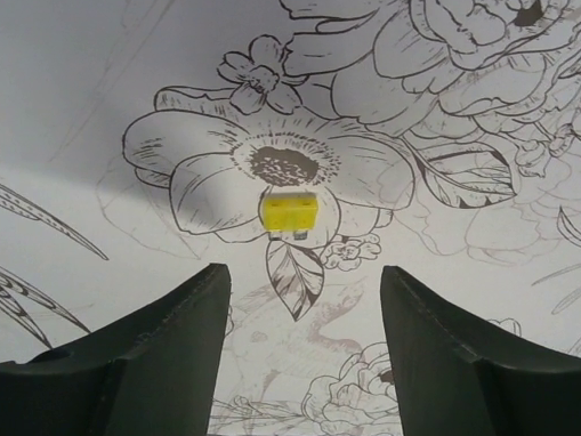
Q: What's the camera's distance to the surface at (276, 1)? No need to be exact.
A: Approx. 5 in.
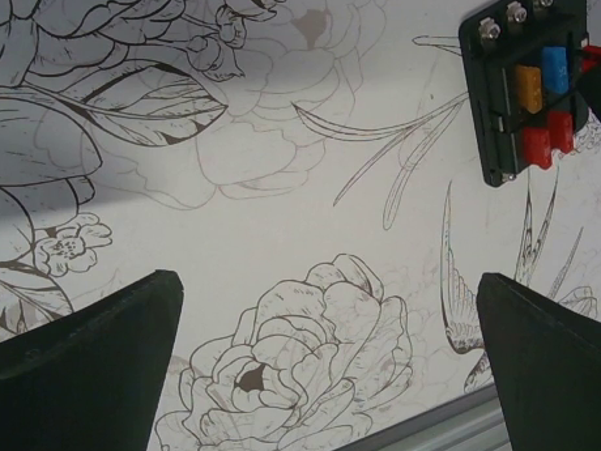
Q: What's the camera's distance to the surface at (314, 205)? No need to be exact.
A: Approx. 8 in.
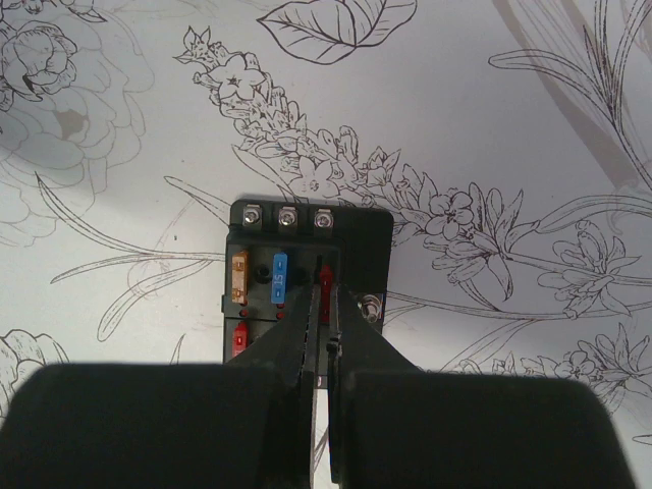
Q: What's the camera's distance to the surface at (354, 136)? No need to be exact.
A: Approx. 7 in.
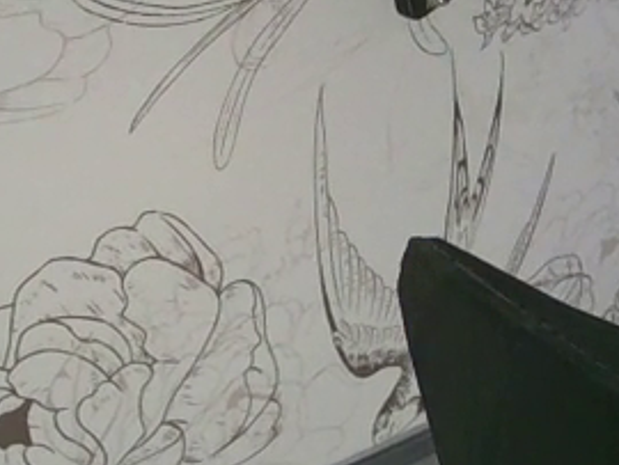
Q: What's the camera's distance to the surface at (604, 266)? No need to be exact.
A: Approx. 17 in.
